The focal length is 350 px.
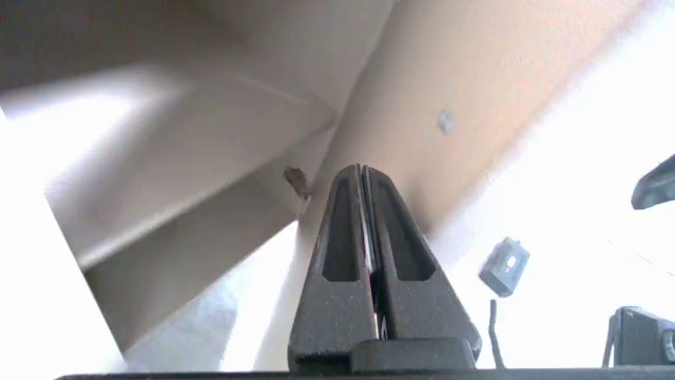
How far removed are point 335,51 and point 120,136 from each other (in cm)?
31.0

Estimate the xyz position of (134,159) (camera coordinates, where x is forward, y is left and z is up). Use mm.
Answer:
(401, 238, 39)

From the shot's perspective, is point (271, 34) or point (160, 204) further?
point (271, 34)

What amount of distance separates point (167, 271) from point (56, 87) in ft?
1.100

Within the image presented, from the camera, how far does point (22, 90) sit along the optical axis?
0.400 metres

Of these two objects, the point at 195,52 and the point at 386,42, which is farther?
the point at 195,52

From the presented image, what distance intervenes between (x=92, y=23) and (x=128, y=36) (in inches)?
2.09

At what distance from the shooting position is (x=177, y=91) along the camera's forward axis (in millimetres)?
494

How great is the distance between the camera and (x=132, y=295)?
0.565m

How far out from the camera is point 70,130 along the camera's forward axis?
39.1 centimetres

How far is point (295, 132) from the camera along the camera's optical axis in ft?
1.739

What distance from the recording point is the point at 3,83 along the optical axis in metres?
0.397

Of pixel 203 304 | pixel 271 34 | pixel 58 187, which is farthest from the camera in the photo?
pixel 203 304

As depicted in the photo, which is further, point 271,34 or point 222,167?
point 271,34

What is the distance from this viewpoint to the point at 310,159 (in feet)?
2.100

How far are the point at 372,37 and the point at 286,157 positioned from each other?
30.6 centimetres

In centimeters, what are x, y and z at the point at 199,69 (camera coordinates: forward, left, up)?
(54.0, 21.6, 19.6)

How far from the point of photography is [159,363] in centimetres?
62.7

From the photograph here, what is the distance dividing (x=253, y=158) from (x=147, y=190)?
0.139 metres

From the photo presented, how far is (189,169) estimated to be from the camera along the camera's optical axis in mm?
422

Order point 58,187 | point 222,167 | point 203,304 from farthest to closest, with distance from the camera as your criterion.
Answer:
point 203,304
point 222,167
point 58,187

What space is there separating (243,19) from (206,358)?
63.0 centimetres

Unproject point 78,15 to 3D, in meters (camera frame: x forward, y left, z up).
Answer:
(0.524, 0.399, 0.275)
